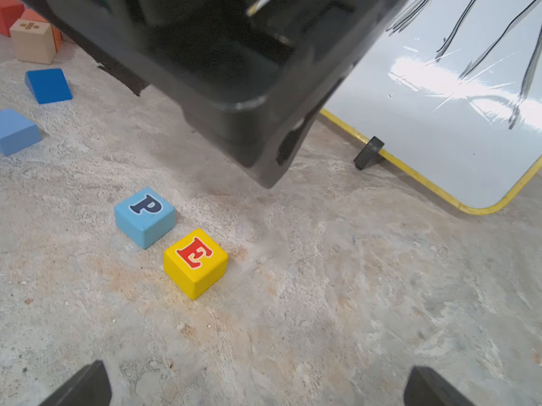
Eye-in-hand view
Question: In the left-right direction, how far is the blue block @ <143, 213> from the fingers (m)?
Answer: left: 0.076

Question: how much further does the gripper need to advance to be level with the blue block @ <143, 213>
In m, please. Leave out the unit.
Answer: 0.120

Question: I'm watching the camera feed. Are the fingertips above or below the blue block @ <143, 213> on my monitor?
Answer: below

